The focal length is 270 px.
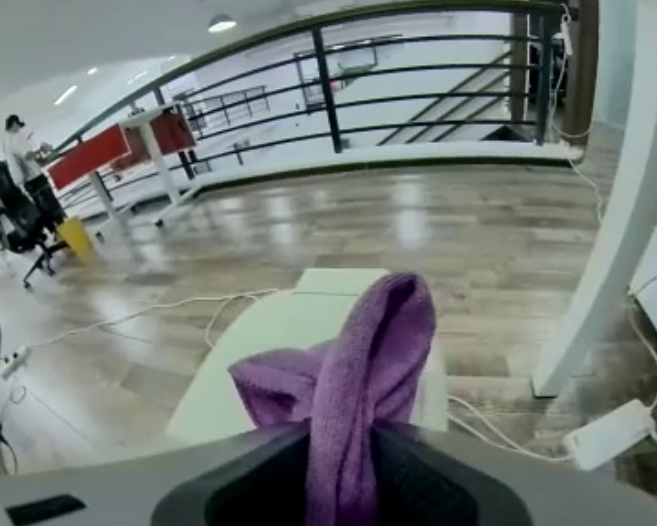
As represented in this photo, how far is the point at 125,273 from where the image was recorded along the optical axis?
1420 mm

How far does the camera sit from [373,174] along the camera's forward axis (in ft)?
5.772

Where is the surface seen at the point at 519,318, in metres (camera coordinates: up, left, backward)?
(-0.146, -0.525, -0.650)

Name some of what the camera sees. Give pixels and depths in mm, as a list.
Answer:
- purple cloth (367, 364): 101 mm

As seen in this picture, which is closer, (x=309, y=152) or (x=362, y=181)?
(x=362, y=181)

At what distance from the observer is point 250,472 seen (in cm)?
6.3

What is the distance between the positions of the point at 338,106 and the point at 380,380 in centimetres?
207.3

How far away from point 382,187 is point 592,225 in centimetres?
108.1

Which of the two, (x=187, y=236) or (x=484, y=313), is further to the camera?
(x=187, y=236)

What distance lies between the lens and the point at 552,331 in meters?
0.589

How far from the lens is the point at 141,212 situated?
7.671ft

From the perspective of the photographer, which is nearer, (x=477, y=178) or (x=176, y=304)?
(x=176, y=304)

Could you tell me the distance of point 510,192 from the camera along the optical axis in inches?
49.00

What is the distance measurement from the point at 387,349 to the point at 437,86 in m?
3.431

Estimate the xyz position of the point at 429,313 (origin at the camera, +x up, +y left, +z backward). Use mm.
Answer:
(-22, -44, -113)

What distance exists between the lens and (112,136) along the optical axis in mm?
1452

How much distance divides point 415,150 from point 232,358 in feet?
6.350

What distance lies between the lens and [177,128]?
1.942m
